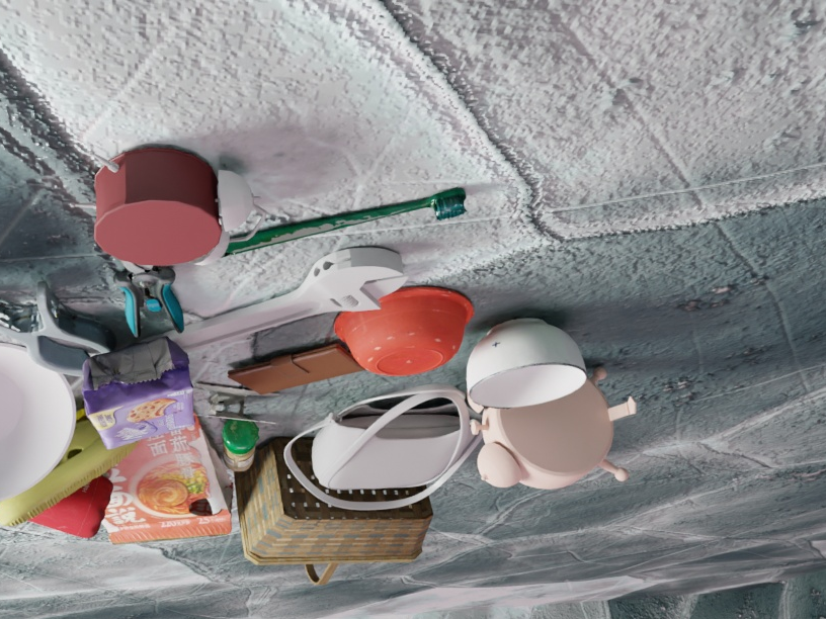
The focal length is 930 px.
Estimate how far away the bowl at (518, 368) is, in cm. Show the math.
Edges: (466, 365), (586, 366)
Actual size ≈ 11.6 cm
Size in pixels = √((586 − 466)² + (366 − 365)²) = 120 px
Distance = focal length × actual size ÷ size in pixels = 930 × 11.6 ÷ 120 = 89.9 cm
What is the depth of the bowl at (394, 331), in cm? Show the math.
Edges: (351, 354), (472, 303)
Actual size ≈ 12.1 cm
Size in pixels = √((472 − 351)² + (354 − 303)²) = 131 px
Distance = focal length × actual size ÷ size in pixels = 930 × 12.1 ÷ 131 = 85.9 cm
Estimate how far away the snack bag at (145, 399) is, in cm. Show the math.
Edges: (85, 407), (190, 378)
Actual size ≈ 10.2 cm
Size in pixels = √((190 − 85)² + (407 − 378)²) = 109 px
Distance = focal length × actual size ÷ size in pixels = 930 × 10.2 ÷ 109 = 87.0 cm
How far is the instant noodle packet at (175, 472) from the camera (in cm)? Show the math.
Edges: (103, 518), (231, 518)
Actual size ≈ 15.5 cm
Size in pixels = 231 − 103 = 128 px
Distance = focal length × actual size ÷ size in pixels = 930 × 15.5 ÷ 128 = 112.6 cm
